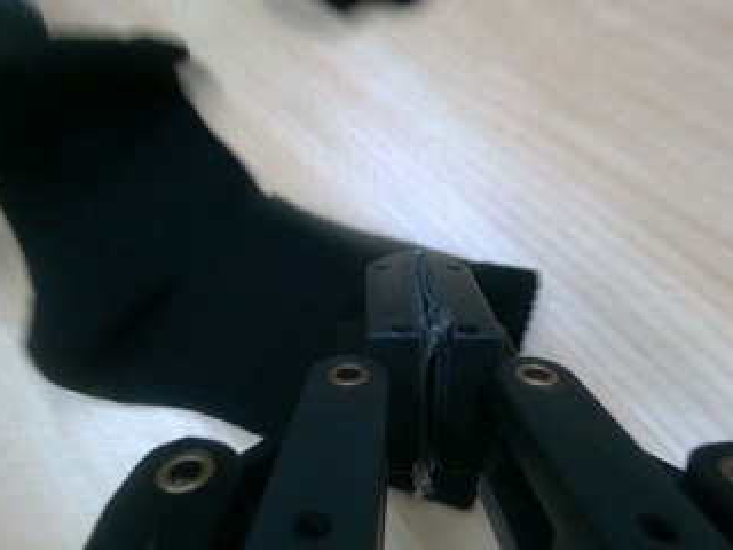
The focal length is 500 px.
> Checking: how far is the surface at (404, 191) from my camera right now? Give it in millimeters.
about 179 mm
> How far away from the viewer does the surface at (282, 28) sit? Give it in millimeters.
about 218 mm
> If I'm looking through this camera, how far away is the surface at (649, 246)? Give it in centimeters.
about 16.5 cm
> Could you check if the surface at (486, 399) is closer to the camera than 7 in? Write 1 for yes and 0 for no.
1
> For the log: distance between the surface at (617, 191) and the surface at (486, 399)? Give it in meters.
about 0.131 m
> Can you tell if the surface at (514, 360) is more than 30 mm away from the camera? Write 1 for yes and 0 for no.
1
